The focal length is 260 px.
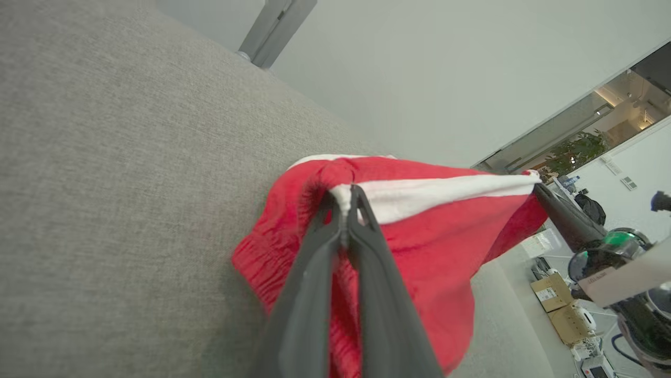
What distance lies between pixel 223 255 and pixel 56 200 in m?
0.07

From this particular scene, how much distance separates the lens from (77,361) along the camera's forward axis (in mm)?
79

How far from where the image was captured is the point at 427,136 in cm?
90.0

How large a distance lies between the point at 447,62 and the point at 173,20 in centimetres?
65.3

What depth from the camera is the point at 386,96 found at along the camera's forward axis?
724 millimetres

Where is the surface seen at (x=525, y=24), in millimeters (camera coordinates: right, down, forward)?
(486, -402, 632)

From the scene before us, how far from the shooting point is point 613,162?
272.1 centimetres

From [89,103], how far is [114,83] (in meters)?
0.02

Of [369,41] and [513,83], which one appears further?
[513,83]

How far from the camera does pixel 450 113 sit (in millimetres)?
830

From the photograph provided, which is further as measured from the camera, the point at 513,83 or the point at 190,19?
the point at 513,83

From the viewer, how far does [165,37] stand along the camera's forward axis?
0.20 m

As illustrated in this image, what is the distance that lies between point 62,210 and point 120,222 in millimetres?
21

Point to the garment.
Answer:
(419, 273)

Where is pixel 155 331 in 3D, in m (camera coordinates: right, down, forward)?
(-0.072, 0.061, 0.098)

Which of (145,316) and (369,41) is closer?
(145,316)

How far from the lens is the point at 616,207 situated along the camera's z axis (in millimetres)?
2549

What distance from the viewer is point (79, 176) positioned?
0.11 meters
